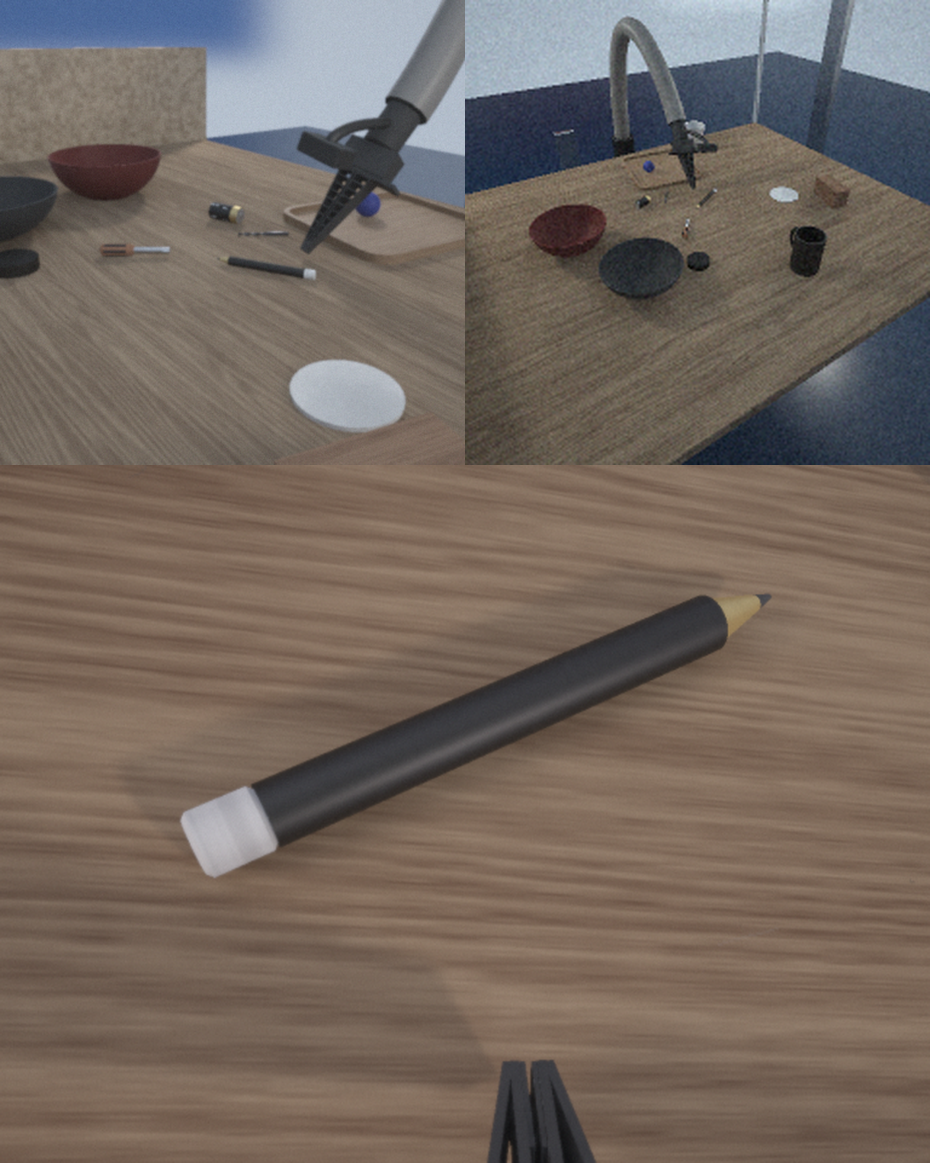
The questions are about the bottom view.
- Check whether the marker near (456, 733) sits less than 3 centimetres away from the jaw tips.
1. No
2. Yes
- 1
